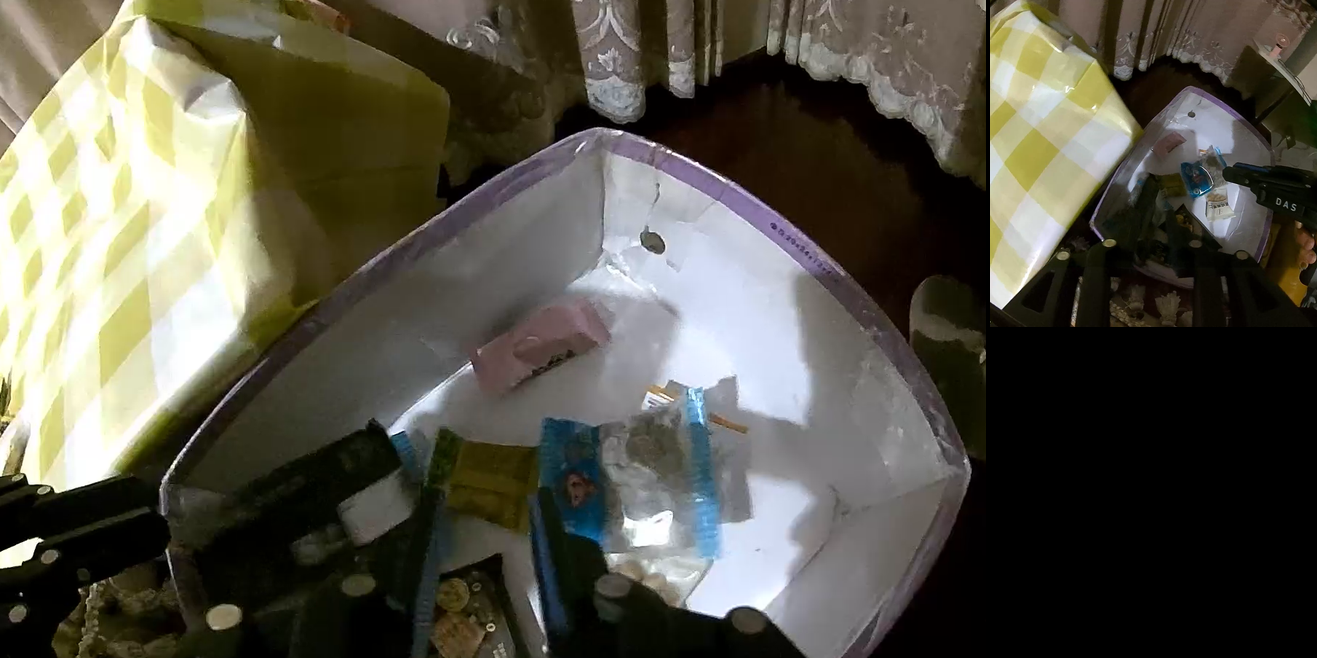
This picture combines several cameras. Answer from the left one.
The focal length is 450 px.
The maximum extent of the pink pack near (x=541, y=344) is roughly 9 cm.
The true width of the pink pack near (x=541, y=344) is 4 cm.
Looking through the camera, the blue packet near (x=571, y=484) is about 23 cm away.
